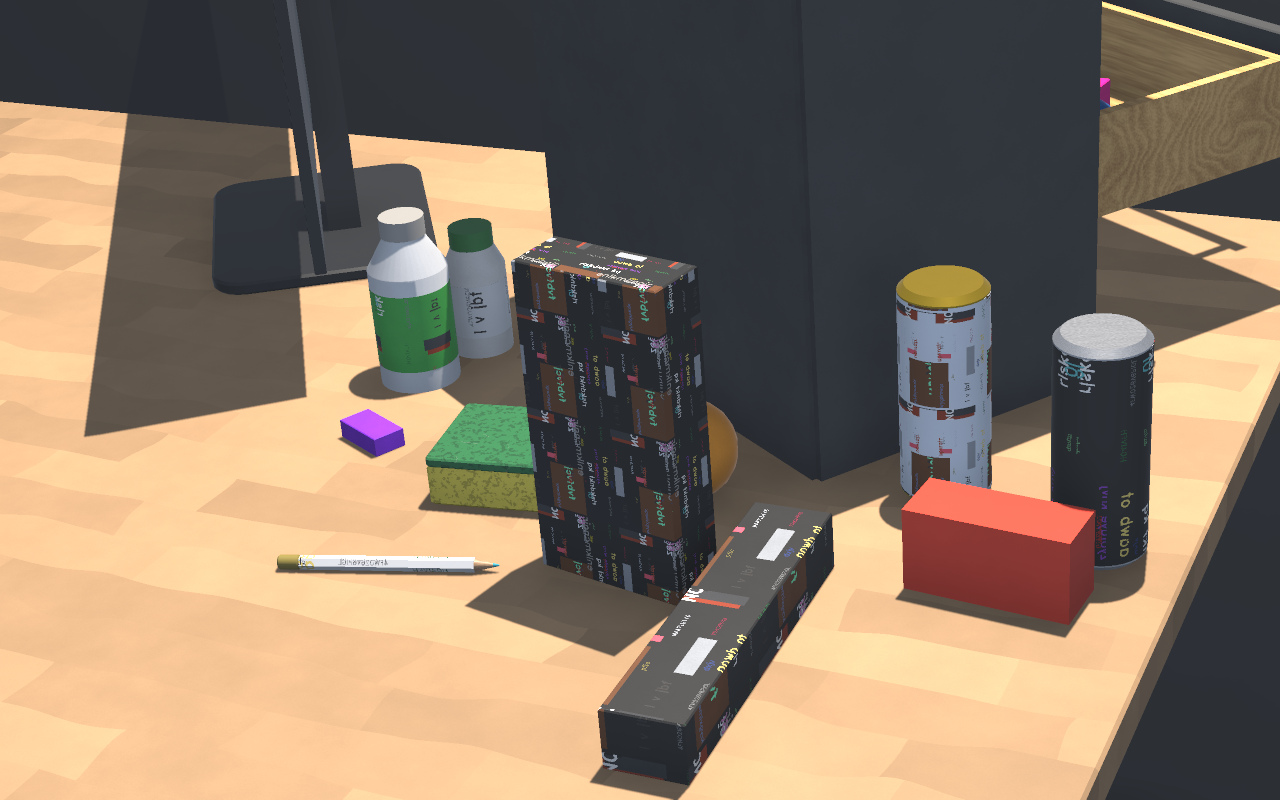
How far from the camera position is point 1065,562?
1.152 meters

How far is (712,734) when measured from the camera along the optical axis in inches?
42.79

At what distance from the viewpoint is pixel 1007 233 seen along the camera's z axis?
1336mm

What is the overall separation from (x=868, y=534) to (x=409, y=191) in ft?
2.152

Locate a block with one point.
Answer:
(999,550)

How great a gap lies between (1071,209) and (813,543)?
0.303 m

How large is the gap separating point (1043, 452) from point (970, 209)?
0.506 feet

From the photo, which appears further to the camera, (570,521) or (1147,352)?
(570,521)

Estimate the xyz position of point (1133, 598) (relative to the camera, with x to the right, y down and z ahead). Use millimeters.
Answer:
(264, 106, 1186)

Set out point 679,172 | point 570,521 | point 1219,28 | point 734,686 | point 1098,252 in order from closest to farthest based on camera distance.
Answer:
point 734,686 → point 570,521 → point 679,172 → point 1219,28 → point 1098,252

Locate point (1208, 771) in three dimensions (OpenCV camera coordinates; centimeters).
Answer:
(49.5, 32.3, 193.1)

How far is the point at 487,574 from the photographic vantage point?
1258 millimetres

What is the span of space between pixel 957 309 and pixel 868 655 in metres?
0.204

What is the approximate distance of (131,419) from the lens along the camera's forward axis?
4.830 ft

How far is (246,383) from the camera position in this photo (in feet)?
4.951

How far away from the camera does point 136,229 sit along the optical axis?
178.4 cm

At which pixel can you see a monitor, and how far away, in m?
(274,206), 1.779 m

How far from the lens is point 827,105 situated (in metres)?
1.229

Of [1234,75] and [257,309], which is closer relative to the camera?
[1234,75]
